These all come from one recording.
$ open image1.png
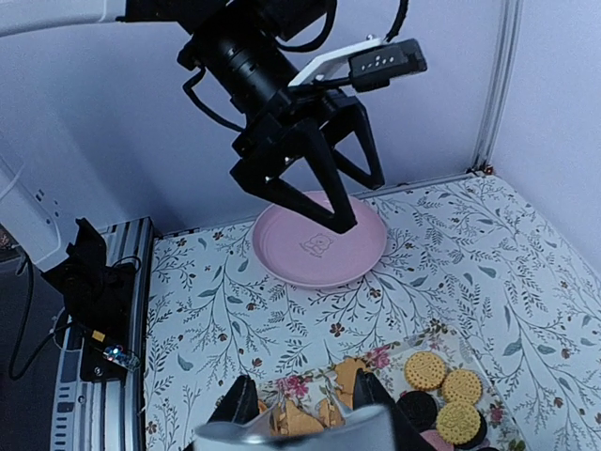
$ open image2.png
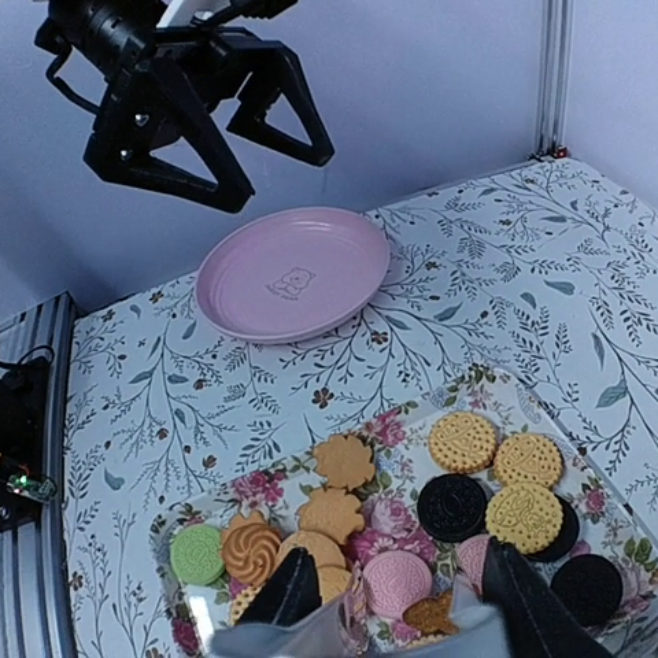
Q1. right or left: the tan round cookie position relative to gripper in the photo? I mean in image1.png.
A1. right

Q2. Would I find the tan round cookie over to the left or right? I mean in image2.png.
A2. right

